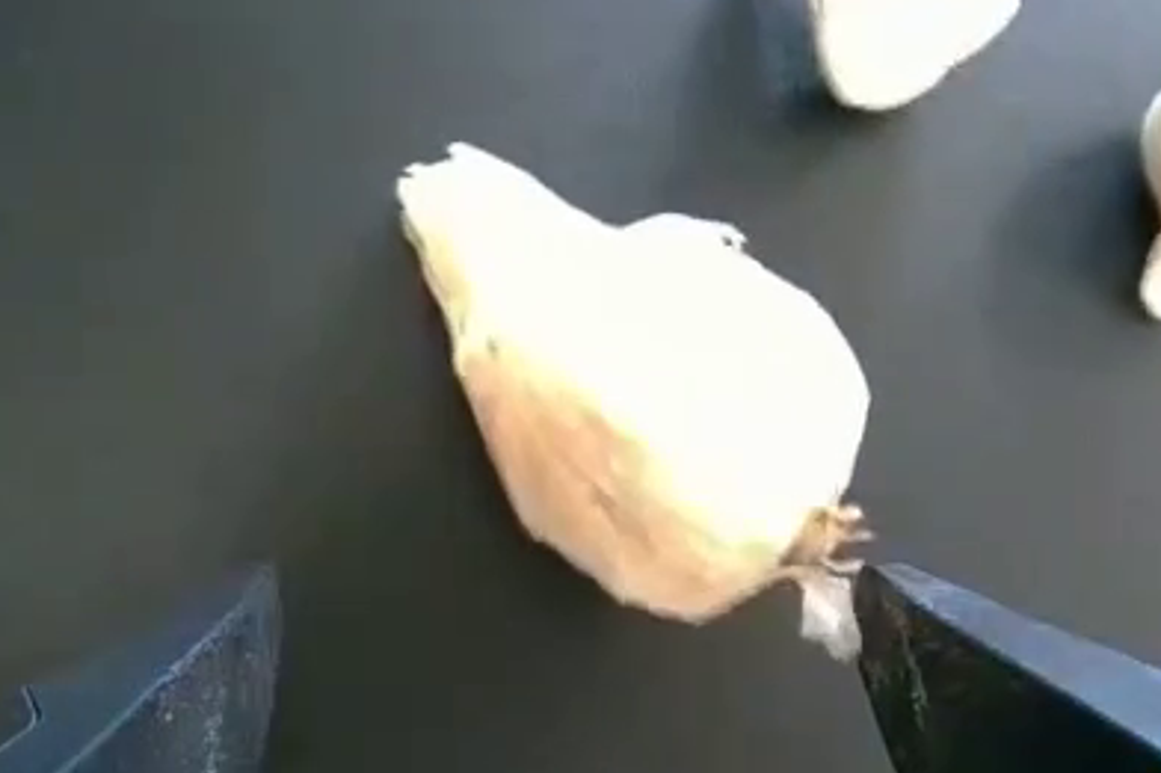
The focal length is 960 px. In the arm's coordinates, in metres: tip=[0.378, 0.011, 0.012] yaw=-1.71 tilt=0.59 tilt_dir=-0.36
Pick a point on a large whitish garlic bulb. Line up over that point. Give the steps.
Large whitish garlic bulb: pixel (656, 398)
Spot straight below the gripper: (594, 624)
Gap right in the image ~ 0.001 m
Gap up in the image ~ 0.020 m
Image right, in the arm's axes = (cos(yaw), sin(yaw)) = (cos(-1.71), sin(-1.71)) = (-0.139, -0.990)
Image up, in the arm's axes = (-sin(yaw), cos(yaw)) = (0.990, -0.139)
Move = gap right * image right + gap up * image up = 0.001 * (-0.139, -0.990) + 0.020 * (0.990, -0.139) = (0.020, -0.004) m
Target = tip + move = (0.378, 0.011) + (0.020, -0.004) = (0.398, 0.007) m
Distance to move = sqrt(0.020**2 + (-0.004)**2) = 0.02040 m
Lined up already (within 0.02 m)? 0.02040 >= 0.02, so no
